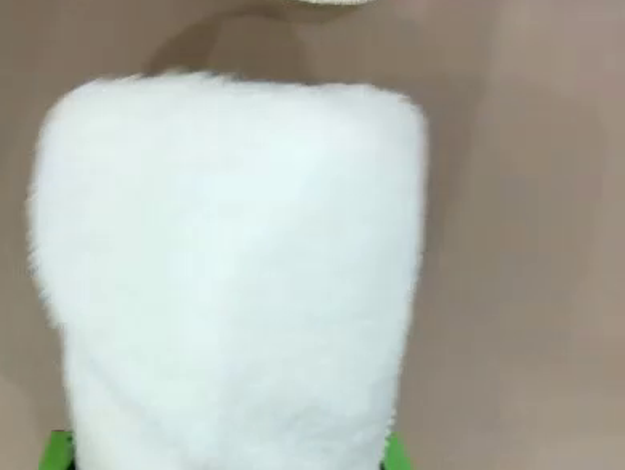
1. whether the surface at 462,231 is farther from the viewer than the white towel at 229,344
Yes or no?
Yes
